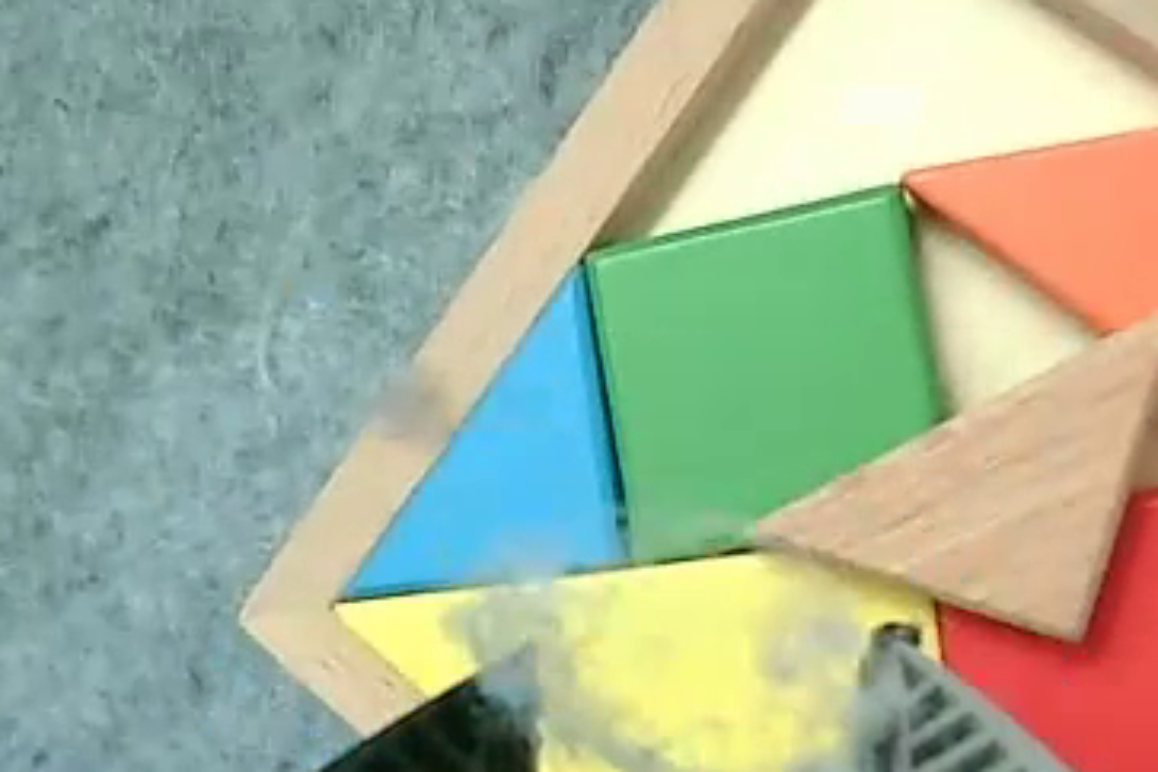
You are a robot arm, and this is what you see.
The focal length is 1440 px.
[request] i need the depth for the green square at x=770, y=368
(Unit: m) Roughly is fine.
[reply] Roughly 0.15 metres.
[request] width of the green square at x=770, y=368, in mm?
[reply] It's about 35 millimetres across.
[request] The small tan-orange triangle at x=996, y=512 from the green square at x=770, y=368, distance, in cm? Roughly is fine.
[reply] Roughly 3 centimetres in a straight line.
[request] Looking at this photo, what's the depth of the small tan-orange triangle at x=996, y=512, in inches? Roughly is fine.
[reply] 6 inches or so.
